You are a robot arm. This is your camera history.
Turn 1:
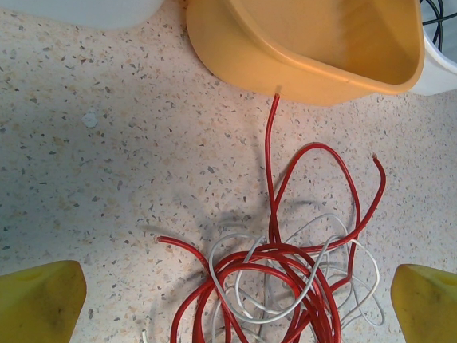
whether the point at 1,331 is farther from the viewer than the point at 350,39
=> no
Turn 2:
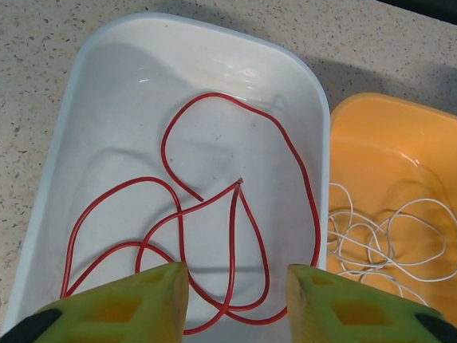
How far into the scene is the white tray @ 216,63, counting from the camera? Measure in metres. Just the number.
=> 0.230
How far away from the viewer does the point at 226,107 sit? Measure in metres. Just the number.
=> 0.260
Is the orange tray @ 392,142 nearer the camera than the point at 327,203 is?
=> no
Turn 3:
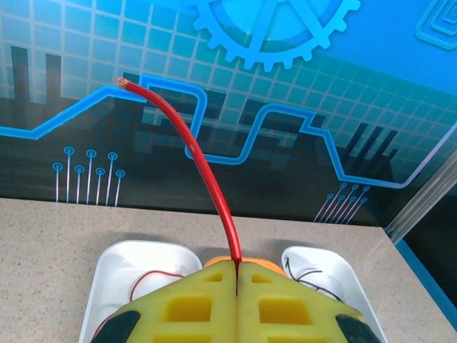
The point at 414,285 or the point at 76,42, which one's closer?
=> point at 76,42
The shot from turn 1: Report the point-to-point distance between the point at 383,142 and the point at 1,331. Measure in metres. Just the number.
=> 0.298
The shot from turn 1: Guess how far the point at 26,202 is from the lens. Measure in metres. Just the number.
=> 0.140
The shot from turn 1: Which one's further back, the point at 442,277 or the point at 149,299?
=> point at 149,299
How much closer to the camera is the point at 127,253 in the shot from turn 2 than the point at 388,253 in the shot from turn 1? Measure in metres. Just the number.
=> 0.044
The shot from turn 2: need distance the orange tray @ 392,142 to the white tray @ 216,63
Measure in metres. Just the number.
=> 0.179
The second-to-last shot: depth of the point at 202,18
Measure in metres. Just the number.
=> 0.278
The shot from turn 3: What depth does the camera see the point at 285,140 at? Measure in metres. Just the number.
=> 0.639
